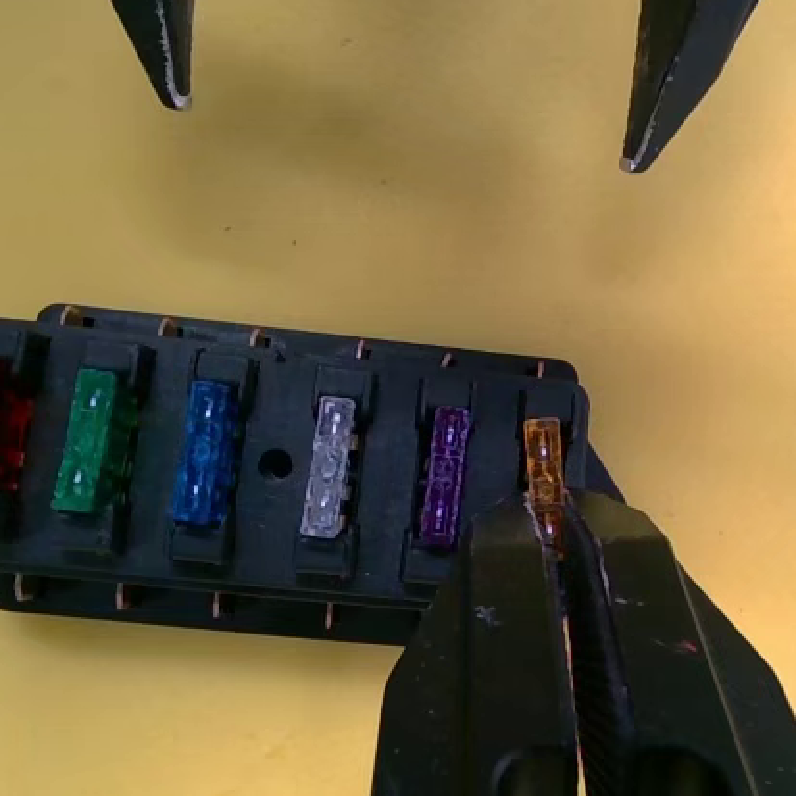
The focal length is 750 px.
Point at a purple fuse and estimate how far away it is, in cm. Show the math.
Pixel: (452, 422)
Opposite edges: (435, 547), (454, 408)
Span in the image = sqrt((454 - 435)^2 + (547 - 408)^2) = 140 px
Physical span ≈ 1.9 cm
Distance = focal length * physical span / span in the image = 750 * 1.9 / 140 = 10.2 cm
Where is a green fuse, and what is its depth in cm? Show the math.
Pixel: (93, 472)
Opposite edges: (86, 512), (113, 374)
Span in the image = sqrt((113 - 86)^2 + (512 - 374)^2) = 141 px
Physical span ≈ 1.8 cm
Distance = focal length * physical span / span in the image = 750 * 1.8 / 141 = 9.6 cm
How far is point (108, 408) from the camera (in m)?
0.096
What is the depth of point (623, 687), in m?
0.062
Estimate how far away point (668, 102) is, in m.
0.105
